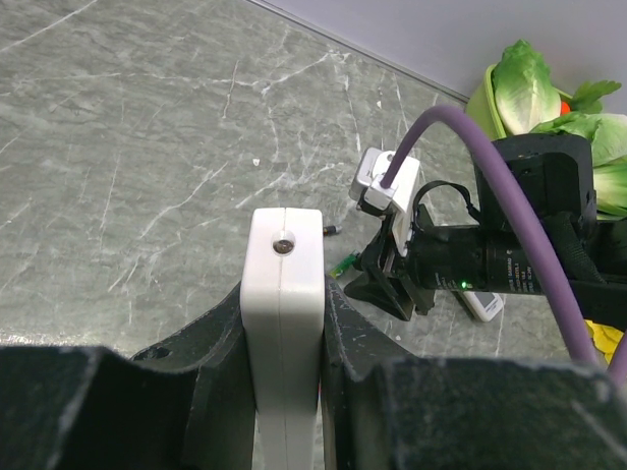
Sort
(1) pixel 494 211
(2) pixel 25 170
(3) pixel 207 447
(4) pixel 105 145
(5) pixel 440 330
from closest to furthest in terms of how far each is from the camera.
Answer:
1. (3) pixel 207 447
2. (1) pixel 494 211
3. (2) pixel 25 170
4. (4) pixel 105 145
5. (5) pixel 440 330

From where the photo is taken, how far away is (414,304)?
1.268 feet

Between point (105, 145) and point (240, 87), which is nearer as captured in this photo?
point (105, 145)

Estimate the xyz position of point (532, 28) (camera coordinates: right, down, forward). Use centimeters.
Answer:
(34.6, -32.5, 62.4)

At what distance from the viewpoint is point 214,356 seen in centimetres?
7.8

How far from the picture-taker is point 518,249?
0.977ft

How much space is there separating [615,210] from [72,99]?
72.3cm

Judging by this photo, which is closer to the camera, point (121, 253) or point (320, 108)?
point (121, 253)

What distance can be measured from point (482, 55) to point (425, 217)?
0.456 m

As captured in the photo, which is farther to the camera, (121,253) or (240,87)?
(240,87)

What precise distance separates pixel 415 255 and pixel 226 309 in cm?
26.1

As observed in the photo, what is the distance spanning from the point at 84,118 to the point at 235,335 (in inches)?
15.59

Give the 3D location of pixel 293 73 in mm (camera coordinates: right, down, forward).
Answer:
(-28, -227, 559)

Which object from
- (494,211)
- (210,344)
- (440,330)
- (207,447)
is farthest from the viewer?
(440,330)

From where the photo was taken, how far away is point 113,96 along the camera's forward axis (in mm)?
420

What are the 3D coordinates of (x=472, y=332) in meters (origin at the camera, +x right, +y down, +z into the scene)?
(0.200, 0.122, 0.501)

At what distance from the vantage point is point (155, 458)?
0.152ft

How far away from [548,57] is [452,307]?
0.479 m

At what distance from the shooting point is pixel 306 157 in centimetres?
50.3

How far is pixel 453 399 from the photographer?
0.035 meters

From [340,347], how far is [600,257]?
260 millimetres

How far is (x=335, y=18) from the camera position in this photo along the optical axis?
2.055 ft

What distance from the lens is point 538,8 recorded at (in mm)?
595
